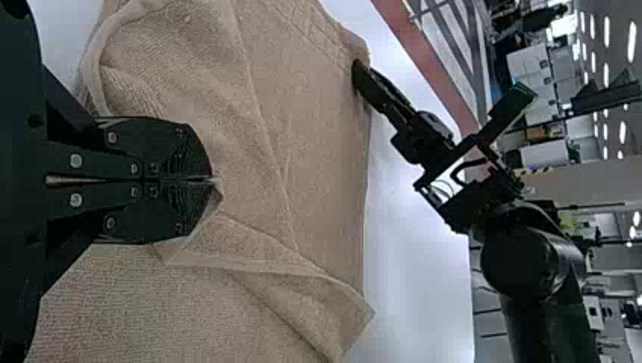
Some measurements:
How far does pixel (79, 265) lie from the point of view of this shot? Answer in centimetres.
18.5 centimetres
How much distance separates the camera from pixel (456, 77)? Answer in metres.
4.595 metres
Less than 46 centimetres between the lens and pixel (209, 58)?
yes
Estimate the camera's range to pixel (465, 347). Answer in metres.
0.665 metres
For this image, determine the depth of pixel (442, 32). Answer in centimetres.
444.7 centimetres
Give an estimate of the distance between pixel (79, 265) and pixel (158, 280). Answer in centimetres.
4.6 centimetres
